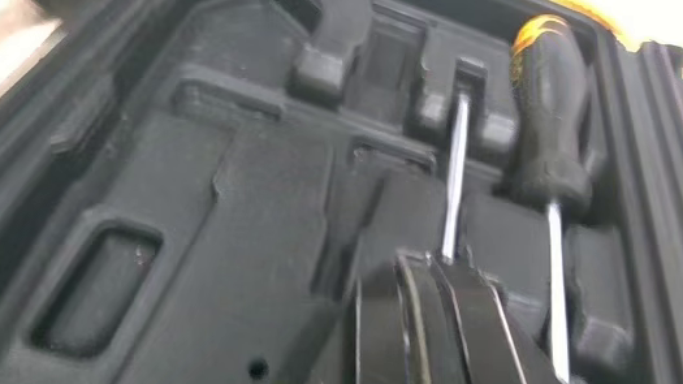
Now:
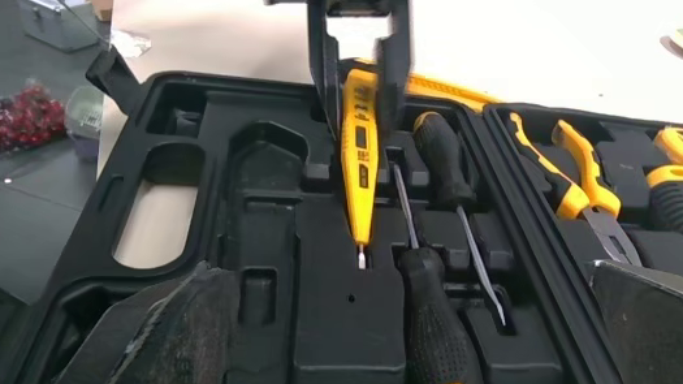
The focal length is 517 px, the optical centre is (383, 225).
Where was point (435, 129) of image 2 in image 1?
[553, 48]
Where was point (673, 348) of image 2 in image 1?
on the gripper
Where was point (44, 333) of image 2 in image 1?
out of view
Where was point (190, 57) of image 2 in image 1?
out of view
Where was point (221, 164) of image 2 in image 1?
[145, 6]
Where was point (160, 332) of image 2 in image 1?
on the gripper
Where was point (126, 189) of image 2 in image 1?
out of view
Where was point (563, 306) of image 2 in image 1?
out of view
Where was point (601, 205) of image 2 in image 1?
out of view
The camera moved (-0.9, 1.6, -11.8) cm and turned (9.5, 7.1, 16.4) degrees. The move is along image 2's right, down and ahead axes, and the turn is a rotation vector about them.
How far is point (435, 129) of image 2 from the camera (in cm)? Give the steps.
Same point in image 1: (553, 48)
Lens distortion: small
With the camera's turn undone = (553, 48) rotated by (-9.5, -7.1, -16.4) degrees = (439, 113)
Disparity in y = 113 - 129 = -16 px
Pixels from centre = 113 - 225 = -112 px
Depth = (focal length * move down - pixels from centre * move ahead) / disparity = (517 * 1.6 - (-112) * (-11.8)) / (-16) = (827.2 - 1321.6) / (-16) = -494.4 / (-16) = 30.9 cm
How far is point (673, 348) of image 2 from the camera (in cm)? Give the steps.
Same point in image 1: it moves with the camera, so can't triangulate
Estimated depth ~ 7.4 cm
